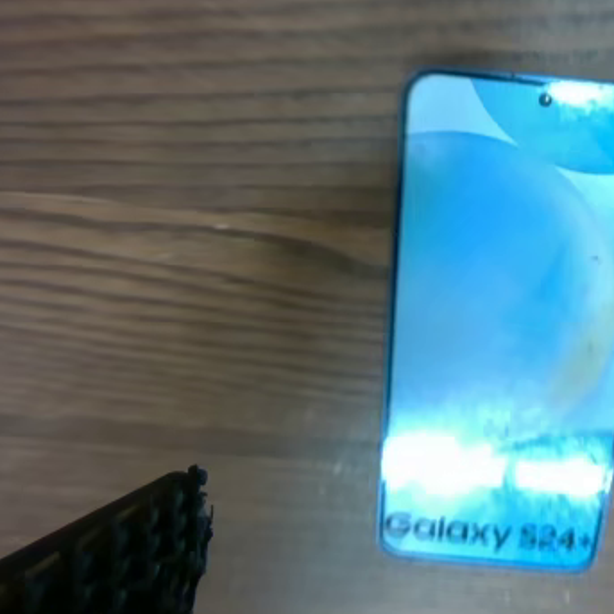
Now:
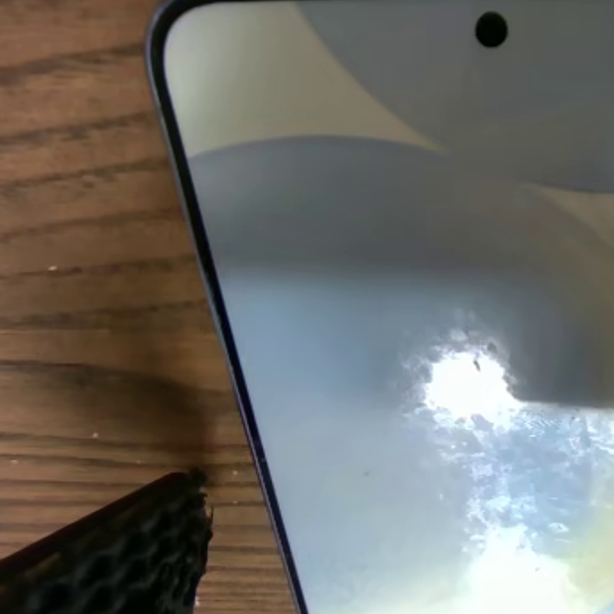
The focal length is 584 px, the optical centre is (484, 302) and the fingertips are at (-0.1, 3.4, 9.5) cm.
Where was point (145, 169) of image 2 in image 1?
[374, 142]
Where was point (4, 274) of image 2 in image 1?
[281, 185]
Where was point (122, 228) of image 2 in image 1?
[351, 169]
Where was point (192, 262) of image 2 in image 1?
[381, 192]
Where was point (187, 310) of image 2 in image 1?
[370, 216]
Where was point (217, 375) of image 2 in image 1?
[374, 255]
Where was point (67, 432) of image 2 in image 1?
[277, 281]
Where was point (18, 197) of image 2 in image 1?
[305, 147]
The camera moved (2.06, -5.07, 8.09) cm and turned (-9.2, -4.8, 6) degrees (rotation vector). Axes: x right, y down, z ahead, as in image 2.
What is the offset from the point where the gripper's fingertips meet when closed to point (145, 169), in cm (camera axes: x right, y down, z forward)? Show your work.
In image 1: (374, 142)
Lens distortion: small
Without the rotation = (374, 142) rotated by (9.2, 4.8, -6) degrees = (397, 49)
Parallax in x = 397 - 145 = 252 px
Pixels from centre = 397 - 484 = -87 px
Depth = (focal length · move right - pixels from centre · move ahead) / parallax = (584 · 2.06 - (-87) · 8.09) / 252 = (1203.04 - (-703.83)) / 252 = 1906.87 / 252 = 7.6 cm
Right of the camera = (x - centre x) · depth / focal length = (145 - 484) · 7.6 / 584 = -4.4 cm
Down from the camera = (y - centre y) · depth / focal length = (169 - 302) · 7.6 / 584 = -1.7 cm
Offset = (right, down, depth) - fingertips = (-4.4, -1.7, 7.6) - (-0.1, 3.4, 9.5) = (-4.3, -5.1, -1.9) cm
If I closed now, would that point be between the fingertips? no
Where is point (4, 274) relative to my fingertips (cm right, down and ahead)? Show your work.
In image 1: (281, 185)
Lens distortion: small
Without the rotation = (281, 185) rotated by (9.2, 4.8, -6) degrees = (311, 108)
Parallax in x = 311 - 4 = 307 px
Pixels from centre = 311 - 484 = -173 px
Depth = (focal length · move right - pixels from centre · move ahead) / parallax = (584 · 2.06 - (-173) · 8.09) / 307 = (1203.04 - (-1399.57)) / 307 = 2602.61 / 307 = 8.5 cm
Right of the camera = (x - centre x) · depth / focal length = (4 - 484) · 8.5 / 584 = -7.0 cm
Down from the camera = (y - centre y) · depth / focal length = (274 - 302) · 8.5 / 584 = -0.4 cm
Offset = (right, down, depth) - fingertips = (-7.0, -0.4, 8.5) - (-0.1, 3.4, 9.5) = (-6.9, -3.8, -1.0) cm
If I closed now, would that point be between the fingertips? no
